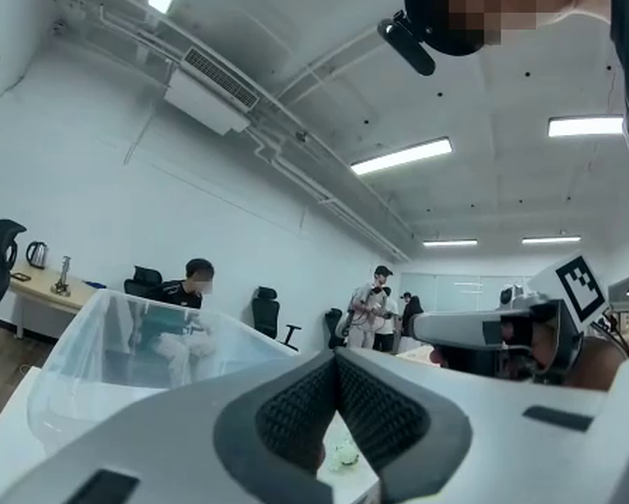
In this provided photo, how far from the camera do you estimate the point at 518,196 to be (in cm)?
307.5

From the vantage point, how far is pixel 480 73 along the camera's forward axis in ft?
4.622

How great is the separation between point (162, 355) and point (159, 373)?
2.64 inches

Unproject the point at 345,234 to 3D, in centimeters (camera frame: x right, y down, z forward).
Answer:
(65.0, -37.1, 441.5)

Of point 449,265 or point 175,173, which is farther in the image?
point 449,265

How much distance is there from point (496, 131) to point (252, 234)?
3.722 meters

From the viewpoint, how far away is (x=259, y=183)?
9.944 feet

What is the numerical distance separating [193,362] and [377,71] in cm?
289.4

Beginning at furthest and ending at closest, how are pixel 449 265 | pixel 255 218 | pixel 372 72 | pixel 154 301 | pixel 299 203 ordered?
pixel 449 265, pixel 299 203, pixel 255 218, pixel 372 72, pixel 154 301

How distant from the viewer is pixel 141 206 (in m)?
1.966

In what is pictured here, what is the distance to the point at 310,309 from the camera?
12.011ft

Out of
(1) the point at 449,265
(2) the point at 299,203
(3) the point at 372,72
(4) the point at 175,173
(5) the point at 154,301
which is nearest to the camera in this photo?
(5) the point at 154,301

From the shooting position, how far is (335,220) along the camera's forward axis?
420.3cm

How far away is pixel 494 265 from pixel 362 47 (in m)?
5.302

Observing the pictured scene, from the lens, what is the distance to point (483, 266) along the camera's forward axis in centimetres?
431.6

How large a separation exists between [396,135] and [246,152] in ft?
7.234

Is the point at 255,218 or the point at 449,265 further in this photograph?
the point at 449,265

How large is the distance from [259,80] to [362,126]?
1.516 m

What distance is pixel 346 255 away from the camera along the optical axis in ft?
14.569

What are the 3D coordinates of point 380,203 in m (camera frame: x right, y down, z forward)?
(1.443, -1.069, 4.424)

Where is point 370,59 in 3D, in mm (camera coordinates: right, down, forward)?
(557, -2057, 1725)

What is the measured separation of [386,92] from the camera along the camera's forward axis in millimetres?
2086

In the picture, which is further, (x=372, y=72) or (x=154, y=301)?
(x=372, y=72)
